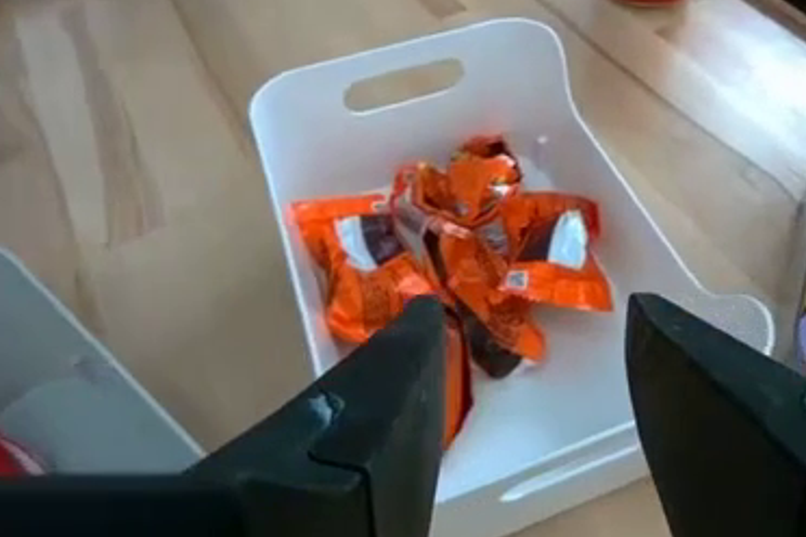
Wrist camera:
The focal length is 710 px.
[request] To close the horizontal gap between the orange wrapper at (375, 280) and the gripper by moving only the orange wrapper, should it be shifted right or left? Answer in JSON.
[reply] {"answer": "right"}
[request] Taking the orange wrapper as zero, is the gripper's sideways error toward the camera's left or right? Answer in JSON.
[reply] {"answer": "right"}
